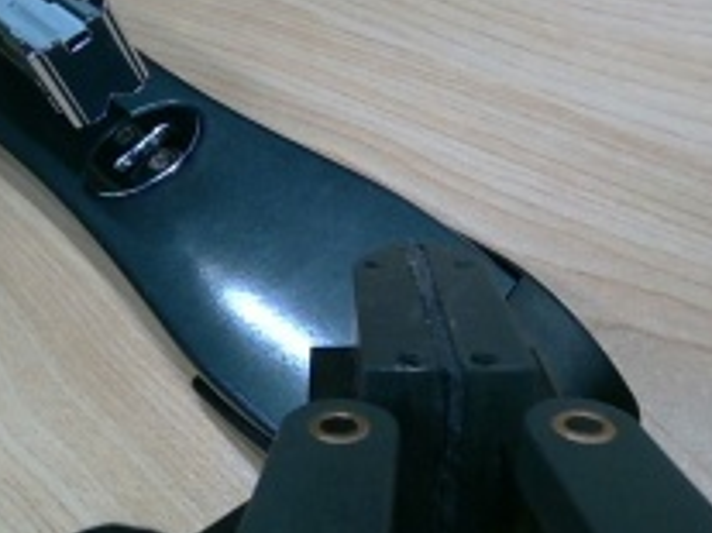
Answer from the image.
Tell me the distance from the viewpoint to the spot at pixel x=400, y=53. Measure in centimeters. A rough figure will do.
18
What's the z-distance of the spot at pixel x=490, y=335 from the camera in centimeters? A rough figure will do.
8
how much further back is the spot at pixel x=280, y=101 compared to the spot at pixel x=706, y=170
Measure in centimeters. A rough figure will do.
4
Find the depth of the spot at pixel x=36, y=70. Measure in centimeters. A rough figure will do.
14
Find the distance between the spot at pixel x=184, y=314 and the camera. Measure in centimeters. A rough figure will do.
13
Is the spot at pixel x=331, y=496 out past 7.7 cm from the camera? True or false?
false
